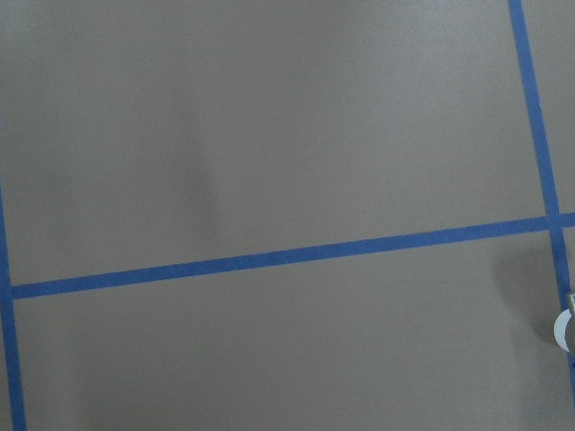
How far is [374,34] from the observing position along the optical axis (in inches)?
13.50

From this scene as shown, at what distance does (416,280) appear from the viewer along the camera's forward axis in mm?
332

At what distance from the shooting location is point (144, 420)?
0.33 metres

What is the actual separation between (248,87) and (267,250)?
4.76 inches

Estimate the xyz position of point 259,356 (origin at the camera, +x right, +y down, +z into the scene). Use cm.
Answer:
(-2.0, 10.2, 33.1)

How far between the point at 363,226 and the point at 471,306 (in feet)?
0.32

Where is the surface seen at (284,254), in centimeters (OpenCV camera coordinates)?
(-0.3, 2.9, 33.5)

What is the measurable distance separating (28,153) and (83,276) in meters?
0.10

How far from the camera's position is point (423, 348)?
1.081ft

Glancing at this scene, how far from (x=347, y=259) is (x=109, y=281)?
0.569 feet

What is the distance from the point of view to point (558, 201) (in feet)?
1.09

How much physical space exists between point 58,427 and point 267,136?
0.850 ft

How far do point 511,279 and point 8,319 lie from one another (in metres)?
0.36

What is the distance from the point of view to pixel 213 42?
345 mm

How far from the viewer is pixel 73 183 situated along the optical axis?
0.34m

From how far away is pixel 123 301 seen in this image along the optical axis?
0.34 m

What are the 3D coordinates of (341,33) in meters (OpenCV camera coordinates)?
(0.040, -0.134, 0.343)

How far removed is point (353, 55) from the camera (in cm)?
34.2
